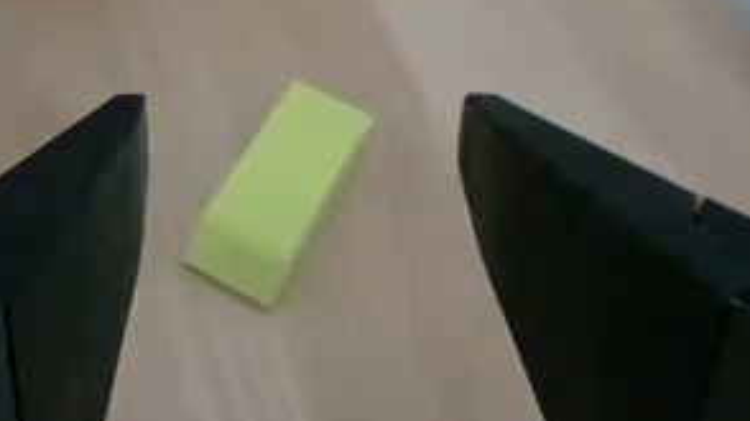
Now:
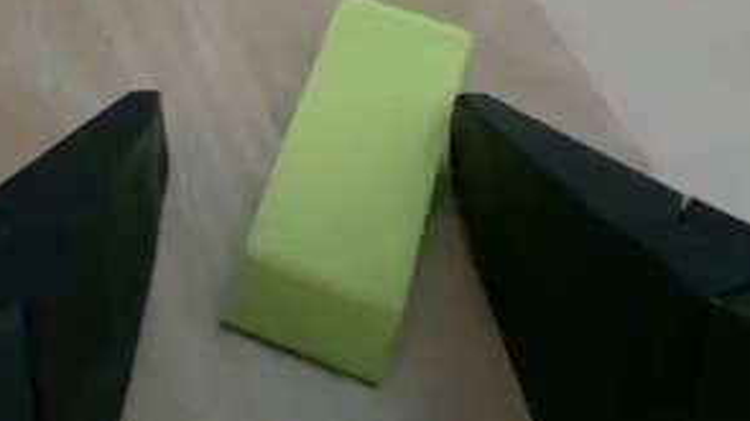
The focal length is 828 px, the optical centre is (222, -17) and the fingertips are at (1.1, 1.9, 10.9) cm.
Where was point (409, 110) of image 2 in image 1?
[324, 159]
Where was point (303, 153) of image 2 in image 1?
[248, 172]
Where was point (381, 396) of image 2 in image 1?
[272, 317]
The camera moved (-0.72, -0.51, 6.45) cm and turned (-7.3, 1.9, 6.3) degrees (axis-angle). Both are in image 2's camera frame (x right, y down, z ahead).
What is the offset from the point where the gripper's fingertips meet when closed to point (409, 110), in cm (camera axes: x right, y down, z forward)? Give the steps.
Same point in image 1: (324, 159)
Lens distortion: small
Without the rotation = (324, 159) rotated by (7.3, -1.9, -6.3) degrees = (307, 40)
Parallax in x = 307 − 409 = -102 px
Pixels from centre = 307 − 222 = 85 px
Depth = (focal length × move right − pixels from centre × move ahead) ÷ parallax = (828 × (-0.72) − 85 × 6.45) ÷ (-102) = (-596.16 − 548.25) ÷ (-102) = -1144.41 ÷ (-102) = 11.2 cm
Right of the camera = (x − centre x) × depth ÷ focal length = (409 − 222) × 11.2 ÷ 828 = 2.5 cm
Down from the camera = (y − centre y) × depth ÷ focal length = (110 − (-17)) × 11.2 ÷ 828 = 1.7 cm
Offset = (right, down, depth) − fingertips = (2.5, 1.7, 11.2) − (1.1, 1.9, 10.9) = (1.4, -0.2, 0.3) cm
If I closed now, would that point be between the fingertips? yes
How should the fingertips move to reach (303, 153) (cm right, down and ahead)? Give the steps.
Same point in image 1: (248, 172)
Lens distortion: small
Without the rotation = (248, 172) rotated by (7.3, -1.9, -6.3) degrees = (235, 61)
Parallax in y = 61 − 153 = -92 px
Pixels from centre = 61 − (-17) = 78 px
Depth = (focal length × move down − pixels from centre × move ahead) ÷ parallax = (828 × (-0.51) − 78 × 6.45) ÷ (-92) = (-422.28 − 503.1) ÷ (-92) = -925.38 ÷ (-92) = 10.1 cm
Right of the camera = (x − centre x) × depth ÷ focal length = (303 − 222) × 10.1 ÷ 828 = 1.0 cm
Down from the camera = (y − centre y) × depth ÷ focal length = (153 − (-17)) × 10.1 ÷ 828 = 2.1 cm
Offset = (right, down, depth) − fingertips = (1.0, 2.1, 10.1) − (1.1, 1.9, 10.9) = (-0.1, 0.2, -0.8) cm
If I closed now, would that point be between the fingertips? yes
